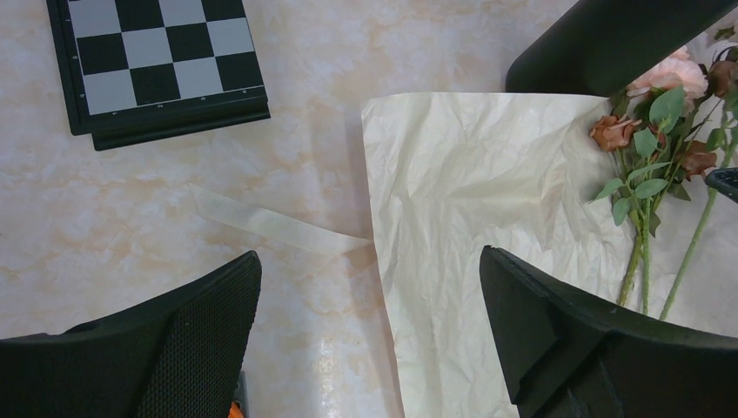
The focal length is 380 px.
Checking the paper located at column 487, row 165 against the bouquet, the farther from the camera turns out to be the bouquet.
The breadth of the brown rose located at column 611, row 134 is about 4 centimetres.
